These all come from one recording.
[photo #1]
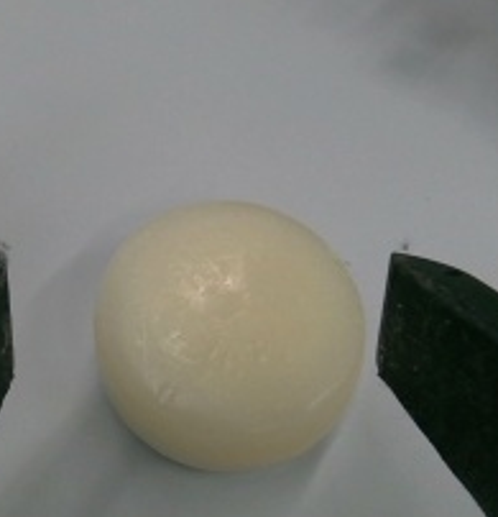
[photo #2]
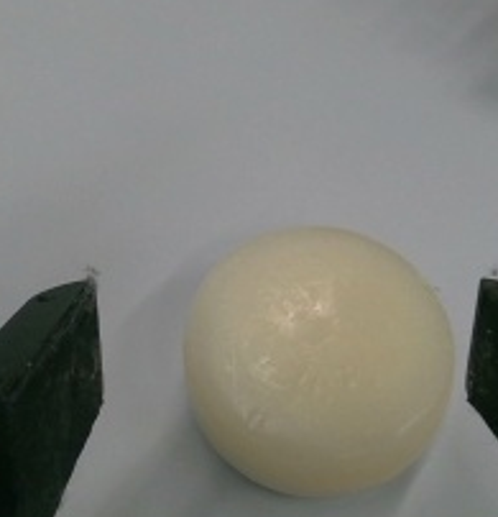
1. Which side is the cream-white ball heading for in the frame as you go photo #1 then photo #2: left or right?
right
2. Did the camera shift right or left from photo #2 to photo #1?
right
